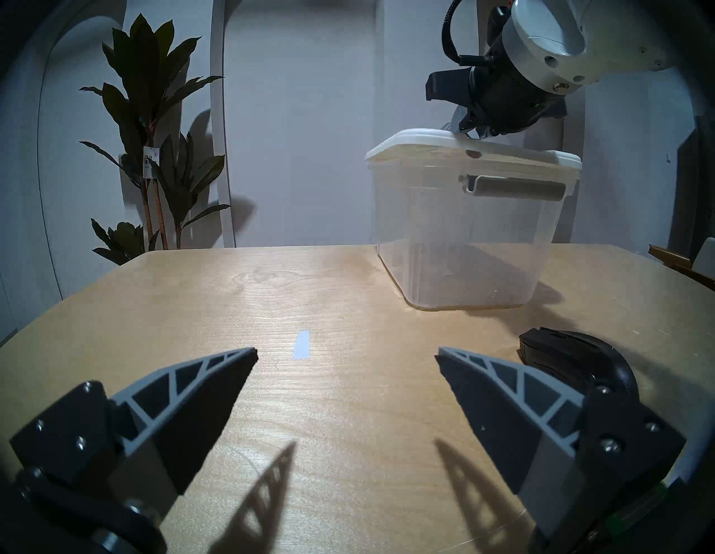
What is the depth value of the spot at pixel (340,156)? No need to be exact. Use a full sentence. From where the picture was taken, the spot at pixel (340,156) is about 1.43 metres away.
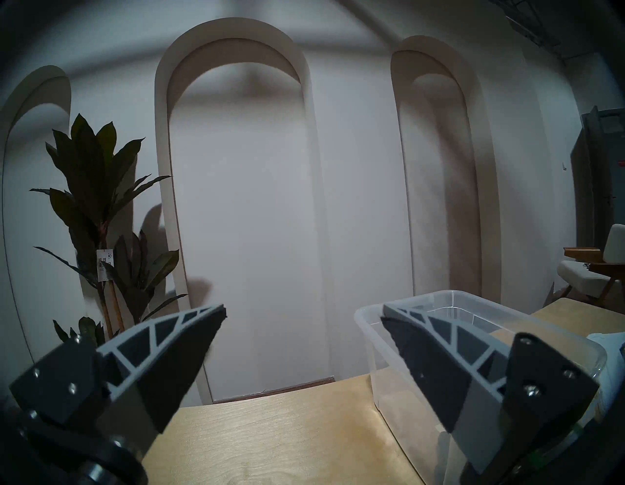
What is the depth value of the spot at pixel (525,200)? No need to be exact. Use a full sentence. From where the picture was taken, the spot at pixel (525,200) is about 1.57 metres away.
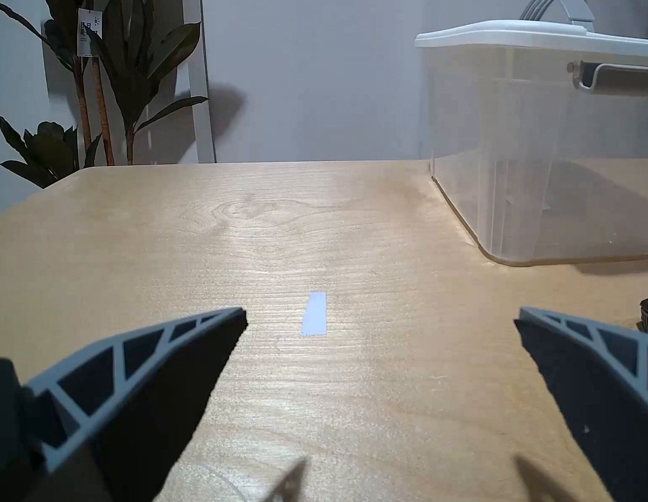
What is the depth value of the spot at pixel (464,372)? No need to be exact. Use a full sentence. From where the picture was taken, the spot at pixel (464,372) is about 0.20 metres away.
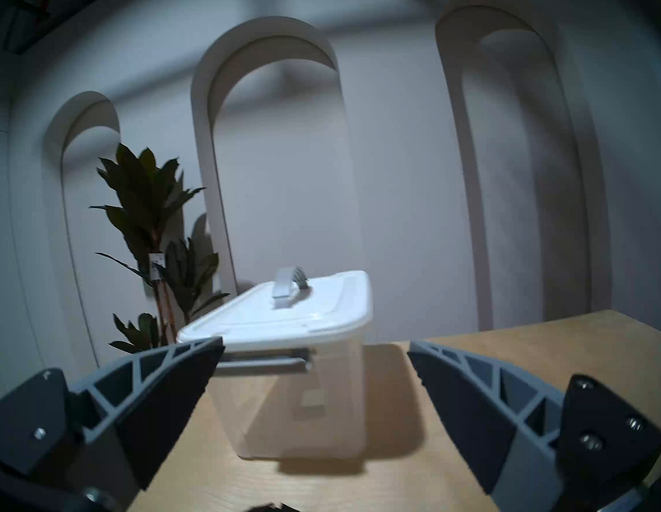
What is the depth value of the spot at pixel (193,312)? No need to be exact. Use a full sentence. From where the picture was taken, the spot at pixel (193,312) is about 1.39 metres away.
